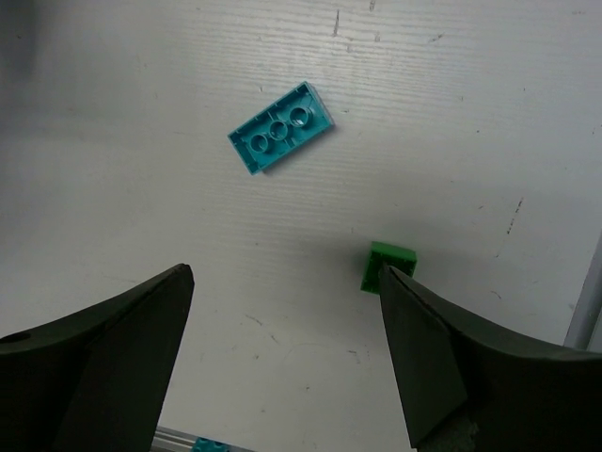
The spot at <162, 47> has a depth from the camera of 0.263 metres.
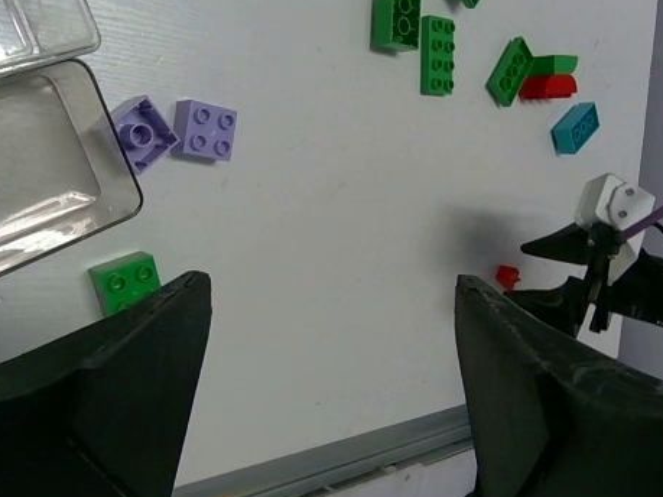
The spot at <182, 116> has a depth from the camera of 0.337 metres.
